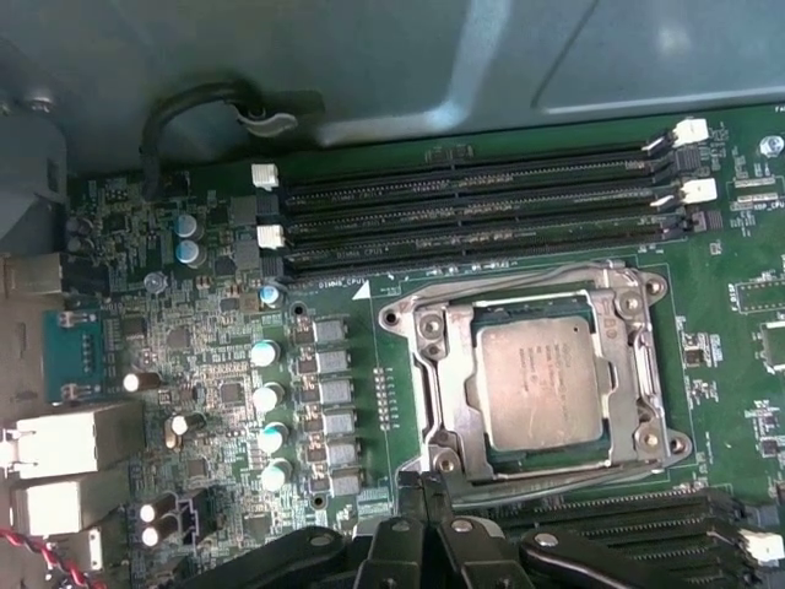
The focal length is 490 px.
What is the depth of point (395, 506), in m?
0.165
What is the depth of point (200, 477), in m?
0.167
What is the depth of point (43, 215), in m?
0.162
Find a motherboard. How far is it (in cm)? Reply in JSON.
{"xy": [537, 313], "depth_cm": 16.7}
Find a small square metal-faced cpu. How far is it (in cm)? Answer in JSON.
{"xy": [537, 389], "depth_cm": 16.1}
